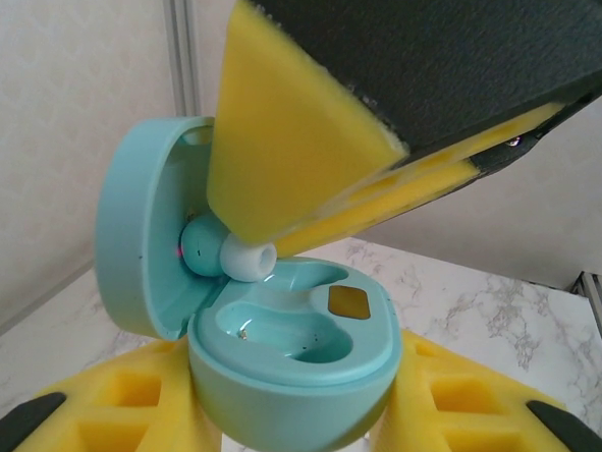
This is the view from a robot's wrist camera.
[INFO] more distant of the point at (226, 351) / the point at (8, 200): point at (8, 200)
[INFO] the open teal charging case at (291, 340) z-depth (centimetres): 7.6
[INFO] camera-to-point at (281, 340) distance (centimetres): 7.6
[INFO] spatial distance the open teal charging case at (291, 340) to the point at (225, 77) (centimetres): 4.9
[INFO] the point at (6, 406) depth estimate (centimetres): 40.0
